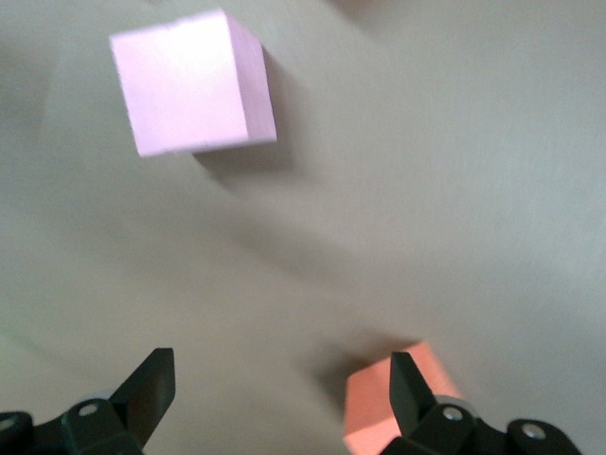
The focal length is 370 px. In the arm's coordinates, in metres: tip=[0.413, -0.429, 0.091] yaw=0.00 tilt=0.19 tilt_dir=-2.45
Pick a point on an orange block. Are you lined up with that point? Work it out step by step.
Orange block: at (371, 426)
Going straight down, the gripper lands at: (311, 290)
Error right in the picture: about 0.041 m
Error up in the picture: about -0.059 m
Picture right, in the arm's axes = (cos(yaw), sin(yaw)) = (cos(0.00), sin(0.00)) = (1.000, 0.000)
Picture up, in the arm's axes = (-sin(yaw), cos(yaw)) = (0.000, 1.000)
Move = error right * picture right + error up * picture up = 0.041 * (1.000, 0.000) + (-0.059) * (0.000, 1.000) = (0.041, -0.059) m
New position = tip + move = (0.413, -0.429) + (0.041, -0.059) = (0.454, -0.488) m
Distance to move = sqrt(0.041^2 + (-0.059)^2) = 0.072 m
Lined up (within 0.02 m)? 0.072 >= 0.02, so no
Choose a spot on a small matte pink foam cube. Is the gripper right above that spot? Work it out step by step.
Small matte pink foam cube: at (192, 73)
Going straight down, the gripper lands at: (311, 290)
Error right in the picture: about -0.047 m
Error up in the picture: about 0.134 m
Picture right, in the arm's axes = (cos(yaw), sin(yaw)) = (cos(0.00), sin(0.00)) = (1.000, 0.000)
Picture up, in the arm's axes = (-sin(yaw), cos(yaw)) = (0.000, 1.000)
Move = error right * picture right + error up * picture up = -0.047 * (1.000, 0.000) + 0.134 * (0.000, 1.000) = (-0.047, 0.134) m
New position = tip + move = (0.413, -0.429) + (-0.047, 0.134) = (0.366, -0.295) m
Distance to move = sqrt((-0.047)^2 + 0.134^2) = 0.142 m
Lined up (within 0.02 m)? 0.142 >= 0.02, so no
